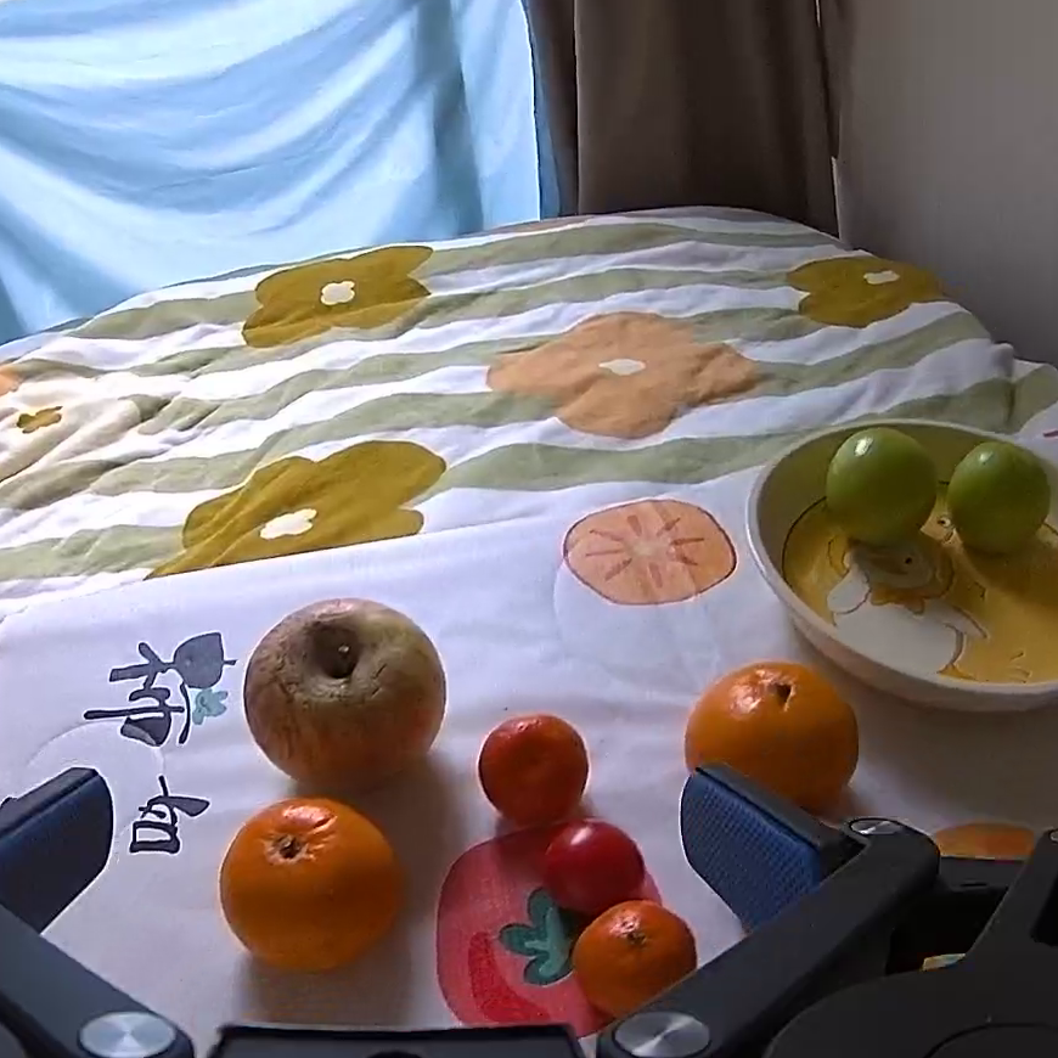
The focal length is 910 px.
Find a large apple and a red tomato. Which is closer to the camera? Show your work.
Large apple: pixel (345, 688), depth ≈ 30.9 cm
Red tomato: pixel (595, 865), depth ≈ 27.2 cm
Compare the depths: 27.2 < 30.9
Closer to the camera: red tomato
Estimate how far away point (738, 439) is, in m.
0.816
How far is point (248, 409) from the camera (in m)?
1.045
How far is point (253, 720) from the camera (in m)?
0.317
